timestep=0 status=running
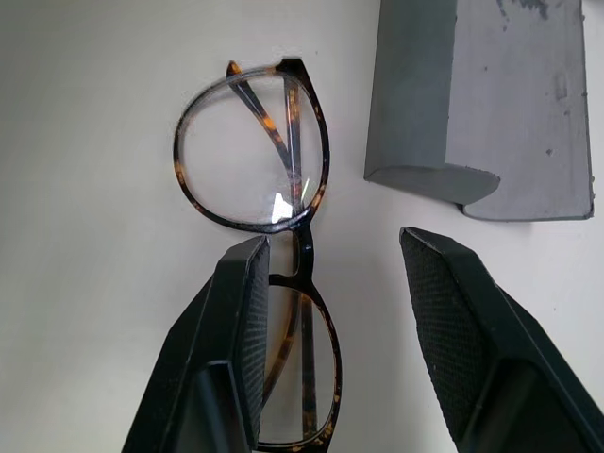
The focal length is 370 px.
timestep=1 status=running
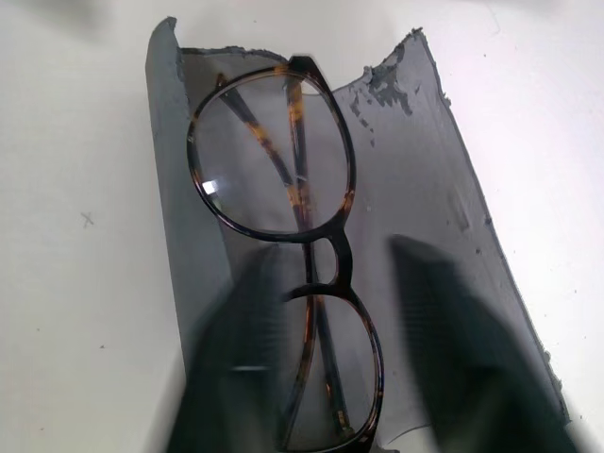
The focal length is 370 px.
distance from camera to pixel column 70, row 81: 135 millimeters
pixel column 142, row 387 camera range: 114 millimeters
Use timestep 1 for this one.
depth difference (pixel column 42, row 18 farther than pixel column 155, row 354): 21 millimeters
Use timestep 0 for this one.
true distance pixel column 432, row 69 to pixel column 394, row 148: 33 millimeters
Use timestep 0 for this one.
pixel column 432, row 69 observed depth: 139 millimeters
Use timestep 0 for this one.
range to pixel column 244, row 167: 128 millimeters
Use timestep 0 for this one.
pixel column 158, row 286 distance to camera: 110 millimeters
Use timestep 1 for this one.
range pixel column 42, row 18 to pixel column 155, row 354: 131 millimeters
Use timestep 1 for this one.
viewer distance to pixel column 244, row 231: 106 millimeters
